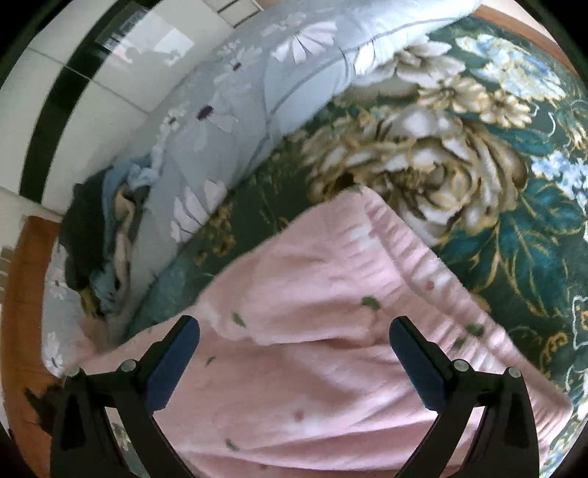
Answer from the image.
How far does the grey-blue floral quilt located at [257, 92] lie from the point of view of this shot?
About 10.0 in

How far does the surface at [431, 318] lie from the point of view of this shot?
About 5.0 in

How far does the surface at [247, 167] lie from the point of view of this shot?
About 10.8 in

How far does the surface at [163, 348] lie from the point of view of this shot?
About 2.9 in

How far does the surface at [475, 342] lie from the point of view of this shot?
About 4.1 in

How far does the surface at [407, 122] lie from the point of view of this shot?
About 7.4 in

